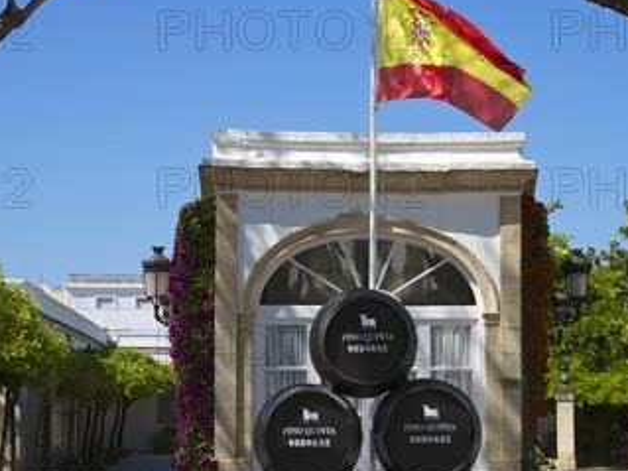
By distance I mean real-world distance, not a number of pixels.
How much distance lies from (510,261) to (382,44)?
3.43 metres

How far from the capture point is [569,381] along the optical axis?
41.3 m

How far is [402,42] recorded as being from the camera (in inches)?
591

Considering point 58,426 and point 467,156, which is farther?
point 58,426

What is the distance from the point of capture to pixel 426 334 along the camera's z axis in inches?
668

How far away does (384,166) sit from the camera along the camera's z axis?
16941 mm

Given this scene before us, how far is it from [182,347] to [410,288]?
289cm

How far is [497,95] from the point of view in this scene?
14828mm

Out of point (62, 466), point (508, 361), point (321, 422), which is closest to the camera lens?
point (321, 422)

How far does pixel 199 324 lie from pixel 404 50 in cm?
441

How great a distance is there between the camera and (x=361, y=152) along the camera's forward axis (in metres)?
17.1

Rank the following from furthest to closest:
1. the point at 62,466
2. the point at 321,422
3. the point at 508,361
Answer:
the point at 62,466 > the point at 508,361 > the point at 321,422

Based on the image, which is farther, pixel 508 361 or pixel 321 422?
pixel 508 361

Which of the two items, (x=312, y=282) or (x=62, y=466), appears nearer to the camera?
(x=312, y=282)

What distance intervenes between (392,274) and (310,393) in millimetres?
4733

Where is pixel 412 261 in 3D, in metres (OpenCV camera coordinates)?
(1.22, 0.32, 17.18)

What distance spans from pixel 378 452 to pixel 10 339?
1197cm

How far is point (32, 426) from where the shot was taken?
37.2 meters

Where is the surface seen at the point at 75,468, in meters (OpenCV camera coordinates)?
(-6.74, 6.58, 39.50)

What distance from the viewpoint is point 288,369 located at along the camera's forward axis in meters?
17.0

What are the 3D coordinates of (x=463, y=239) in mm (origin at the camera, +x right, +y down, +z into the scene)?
(1831, 48, 16958)

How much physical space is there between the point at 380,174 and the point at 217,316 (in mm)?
2623

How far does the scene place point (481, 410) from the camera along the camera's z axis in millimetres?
16833
